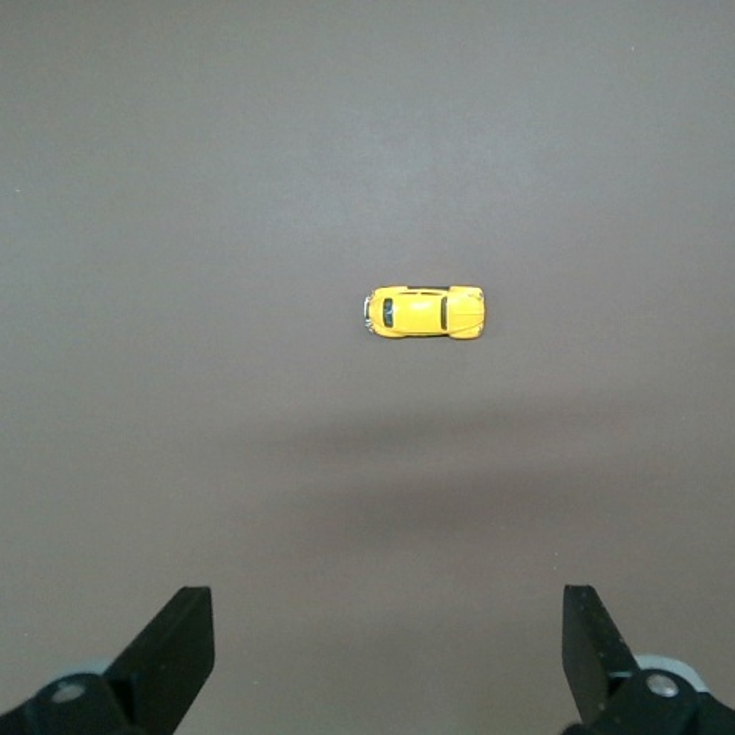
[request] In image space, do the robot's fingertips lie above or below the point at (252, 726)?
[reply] Above.
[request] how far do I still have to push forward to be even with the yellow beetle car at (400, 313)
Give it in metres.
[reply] 0.368 metres.
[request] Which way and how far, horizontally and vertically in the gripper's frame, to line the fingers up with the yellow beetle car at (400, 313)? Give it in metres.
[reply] 0.014 metres left, then 0.084 metres up.
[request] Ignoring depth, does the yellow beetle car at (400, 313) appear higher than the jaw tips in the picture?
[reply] Yes.
